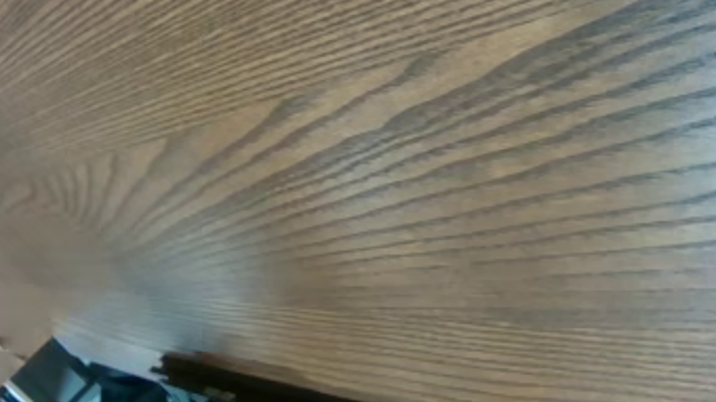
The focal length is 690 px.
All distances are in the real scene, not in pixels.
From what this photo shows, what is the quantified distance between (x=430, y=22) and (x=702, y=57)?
0.244ft

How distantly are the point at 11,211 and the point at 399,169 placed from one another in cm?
50.9

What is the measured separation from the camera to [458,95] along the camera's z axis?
20.8 centimetres

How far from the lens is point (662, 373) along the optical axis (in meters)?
0.236

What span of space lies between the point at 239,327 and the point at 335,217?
20.5 cm

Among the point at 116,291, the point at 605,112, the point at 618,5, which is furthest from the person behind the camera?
the point at 116,291

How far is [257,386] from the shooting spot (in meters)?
0.521

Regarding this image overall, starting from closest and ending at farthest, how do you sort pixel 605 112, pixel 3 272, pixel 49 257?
pixel 605 112 < pixel 49 257 < pixel 3 272

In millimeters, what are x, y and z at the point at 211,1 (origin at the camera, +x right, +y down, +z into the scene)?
(-53, -73, 251)

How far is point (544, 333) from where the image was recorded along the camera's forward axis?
0.264m

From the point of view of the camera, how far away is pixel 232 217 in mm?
362

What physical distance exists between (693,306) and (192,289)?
1.153 feet

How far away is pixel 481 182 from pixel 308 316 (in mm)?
191

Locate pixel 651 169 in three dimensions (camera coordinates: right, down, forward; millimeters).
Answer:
(81, -9, 182)

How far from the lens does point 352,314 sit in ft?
1.163

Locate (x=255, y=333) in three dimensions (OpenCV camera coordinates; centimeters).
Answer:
(-6.7, 8.9, 46.4)

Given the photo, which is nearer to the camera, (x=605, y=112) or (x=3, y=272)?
(x=605, y=112)

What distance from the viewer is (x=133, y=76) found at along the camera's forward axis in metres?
0.326

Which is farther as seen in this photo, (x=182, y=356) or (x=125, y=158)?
(x=182, y=356)

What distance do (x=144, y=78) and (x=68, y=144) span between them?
0.142m

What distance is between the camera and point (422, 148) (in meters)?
0.235

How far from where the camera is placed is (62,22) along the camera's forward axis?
0.332 m

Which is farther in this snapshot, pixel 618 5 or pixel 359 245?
pixel 359 245
